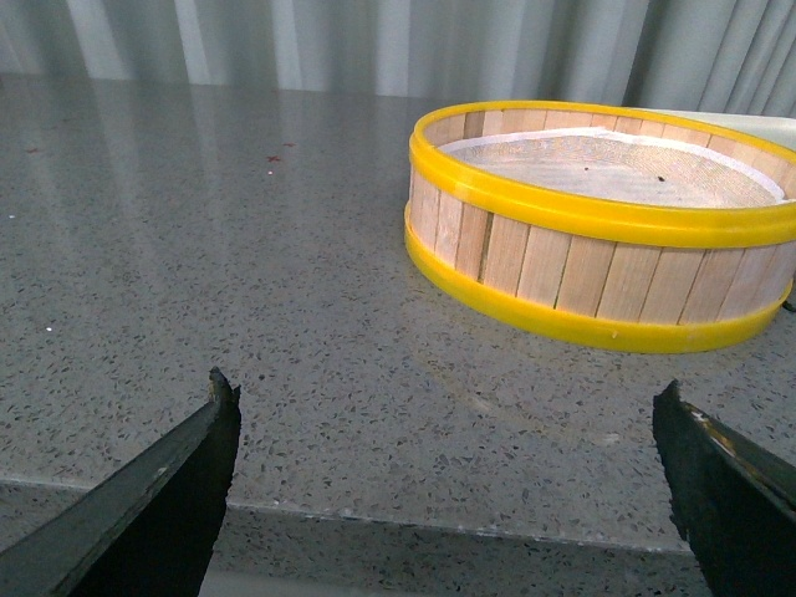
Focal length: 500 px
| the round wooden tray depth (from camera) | 21 centimeters. |
